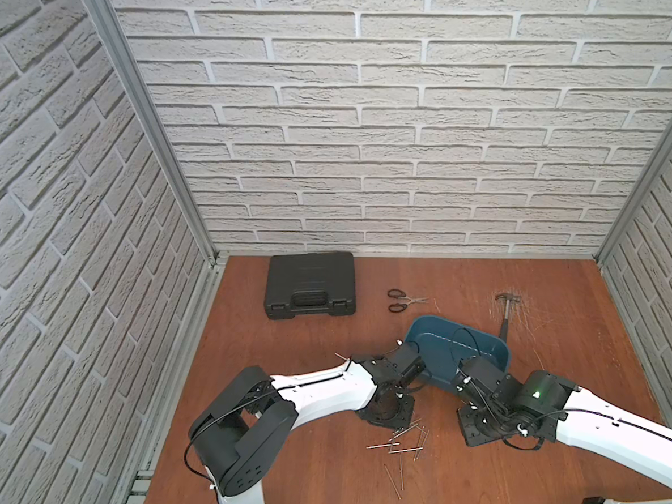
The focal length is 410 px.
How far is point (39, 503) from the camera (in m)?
0.658
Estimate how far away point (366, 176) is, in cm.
106.6
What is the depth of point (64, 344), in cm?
69.9
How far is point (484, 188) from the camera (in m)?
1.089
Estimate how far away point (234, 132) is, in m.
0.974
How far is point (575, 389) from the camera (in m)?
0.536
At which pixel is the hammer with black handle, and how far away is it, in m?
(509, 299), 1.122 m
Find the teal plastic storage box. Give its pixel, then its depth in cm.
(444, 345), 104.1 cm
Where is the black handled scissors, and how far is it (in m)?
(396, 307), 1.111 m
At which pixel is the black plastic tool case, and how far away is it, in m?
(298, 283), 1.105 m
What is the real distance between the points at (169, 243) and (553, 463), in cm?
104.1
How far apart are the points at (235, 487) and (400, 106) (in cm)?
81.4
